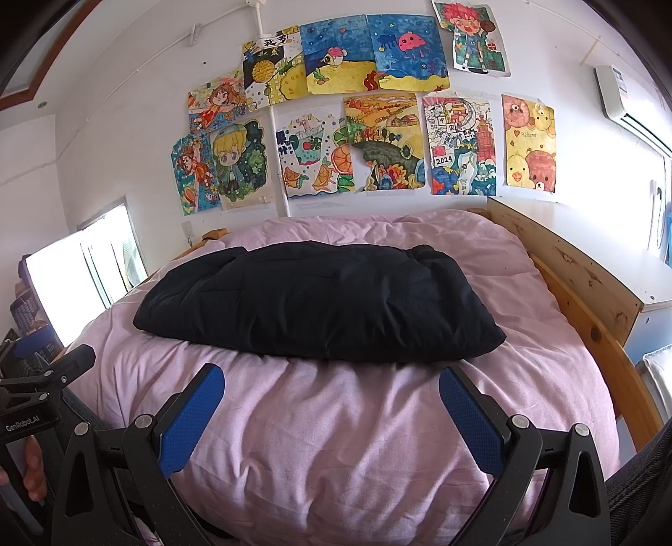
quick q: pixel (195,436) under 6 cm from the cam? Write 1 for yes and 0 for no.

0

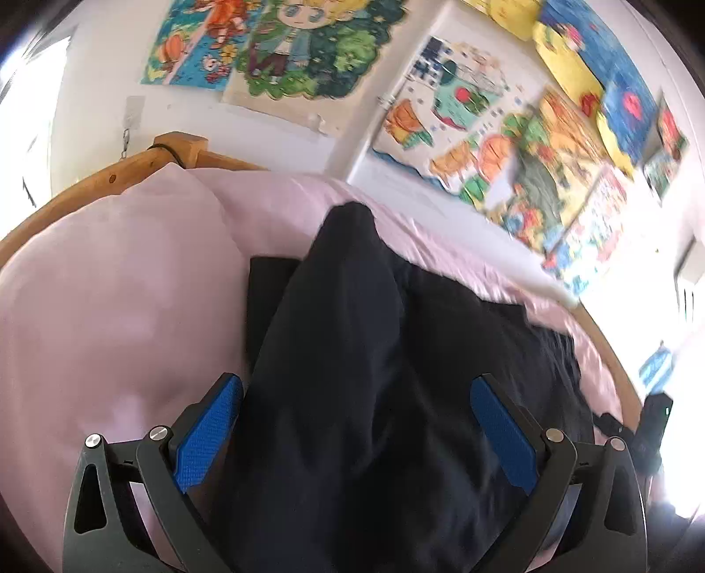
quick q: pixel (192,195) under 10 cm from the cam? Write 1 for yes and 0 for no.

0

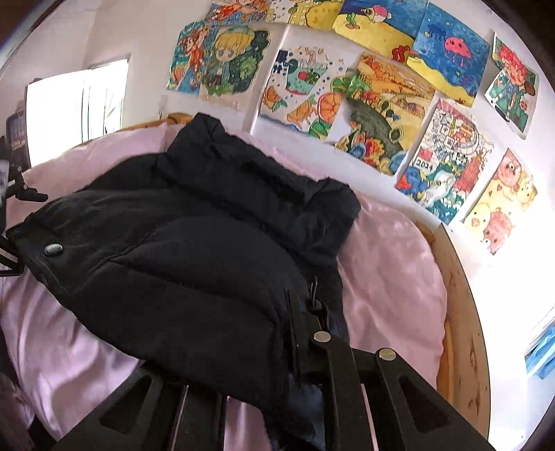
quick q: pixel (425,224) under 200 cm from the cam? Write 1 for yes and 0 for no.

1

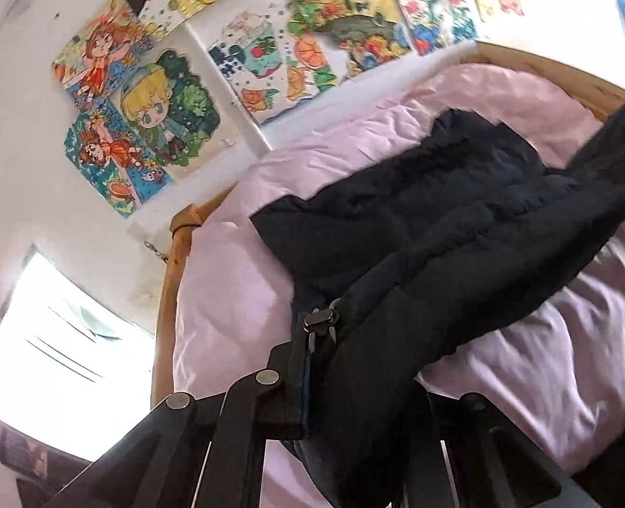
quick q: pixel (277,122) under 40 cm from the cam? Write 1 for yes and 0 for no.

0

